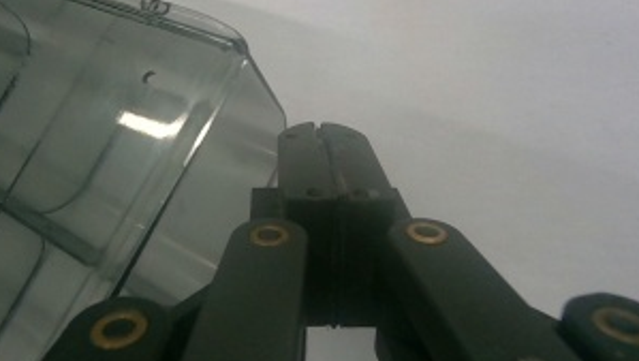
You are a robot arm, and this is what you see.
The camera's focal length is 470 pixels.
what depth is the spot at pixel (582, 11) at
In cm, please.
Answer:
13.6 centimeters
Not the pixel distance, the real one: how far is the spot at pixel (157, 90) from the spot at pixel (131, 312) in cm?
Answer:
11.7 centimeters
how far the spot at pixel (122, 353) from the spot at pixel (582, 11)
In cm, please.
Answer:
14.5 centimeters
